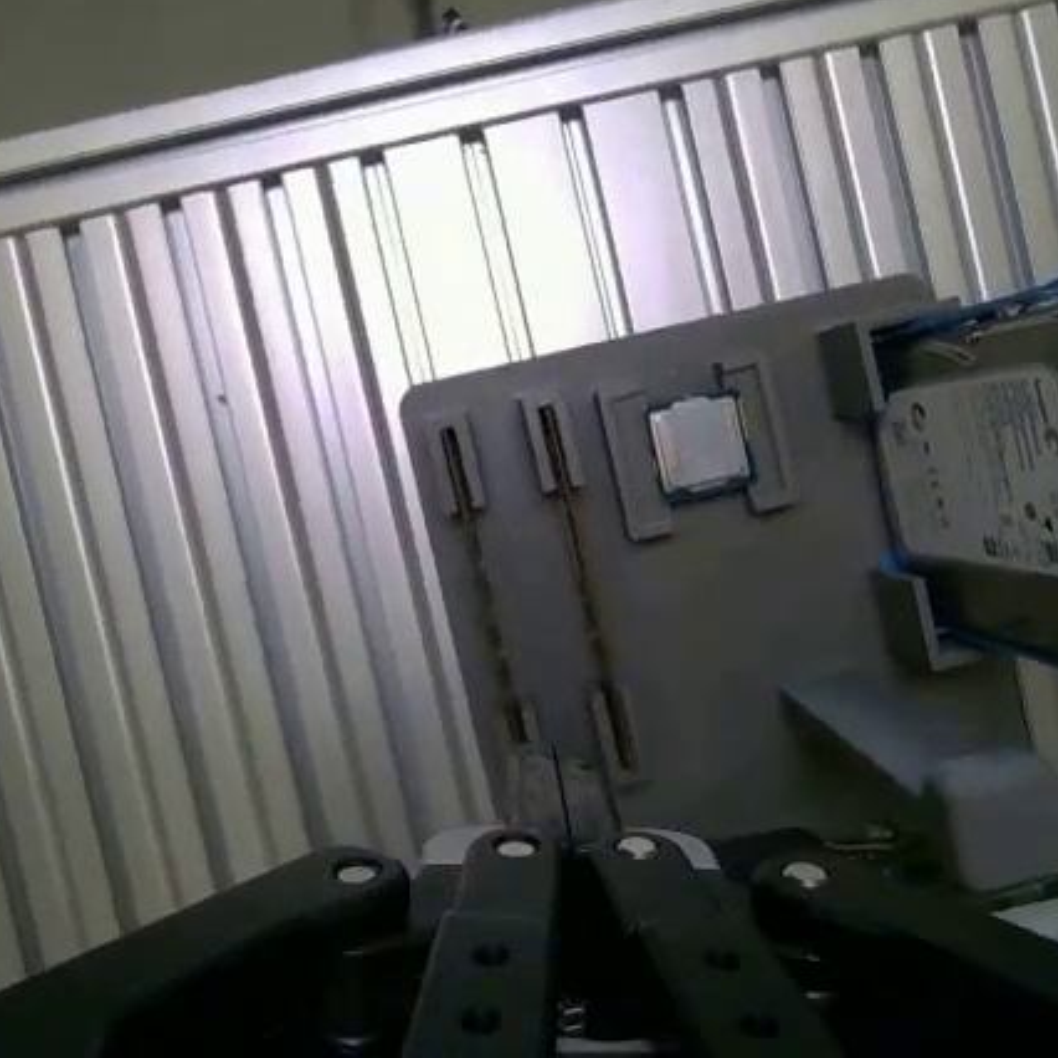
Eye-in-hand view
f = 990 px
The square silver processor width? Give it in inches. Answer: 1.3 inches
